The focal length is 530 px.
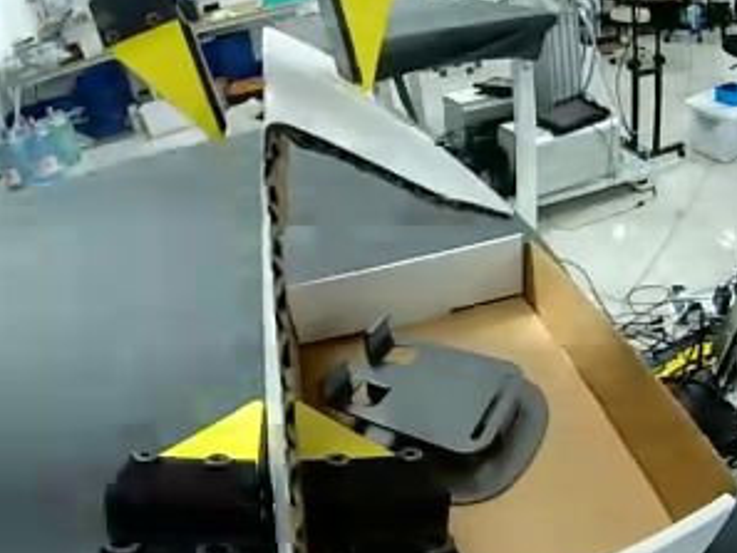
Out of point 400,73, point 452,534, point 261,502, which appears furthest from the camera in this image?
point 400,73

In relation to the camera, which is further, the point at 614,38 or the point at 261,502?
the point at 614,38

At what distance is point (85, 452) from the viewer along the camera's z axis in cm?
23.7

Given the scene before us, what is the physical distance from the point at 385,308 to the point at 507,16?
128.7cm

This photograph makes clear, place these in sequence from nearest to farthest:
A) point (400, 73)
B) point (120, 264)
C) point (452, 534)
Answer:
point (452, 534) < point (120, 264) < point (400, 73)

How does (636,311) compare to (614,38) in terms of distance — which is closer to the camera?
(636,311)

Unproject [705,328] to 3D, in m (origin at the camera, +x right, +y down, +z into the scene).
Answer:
(0.898, 0.163, 1.176)

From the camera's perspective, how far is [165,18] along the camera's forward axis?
0.108 meters

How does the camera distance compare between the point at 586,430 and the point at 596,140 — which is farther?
the point at 596,140

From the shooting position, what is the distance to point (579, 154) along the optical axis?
1.738m

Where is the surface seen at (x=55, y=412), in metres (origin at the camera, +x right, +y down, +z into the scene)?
(-0.179, 0.087, 0.263)

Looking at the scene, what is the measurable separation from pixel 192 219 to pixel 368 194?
0.541 ft

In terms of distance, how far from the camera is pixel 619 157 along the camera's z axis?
1.808 meters

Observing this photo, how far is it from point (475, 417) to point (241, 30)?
4448 millimetres

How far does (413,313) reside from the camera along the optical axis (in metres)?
0.297

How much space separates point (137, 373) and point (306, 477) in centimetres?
24.1

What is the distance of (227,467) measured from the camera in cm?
8.3

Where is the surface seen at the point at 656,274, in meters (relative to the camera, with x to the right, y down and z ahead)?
(0.931, 0.018, 1.508)

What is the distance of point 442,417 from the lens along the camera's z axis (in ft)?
0.702

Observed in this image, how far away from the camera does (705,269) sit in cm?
146.9

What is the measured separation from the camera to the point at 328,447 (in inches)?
3.77

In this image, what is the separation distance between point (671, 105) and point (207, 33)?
3.574 meters

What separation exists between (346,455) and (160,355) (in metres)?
0.244
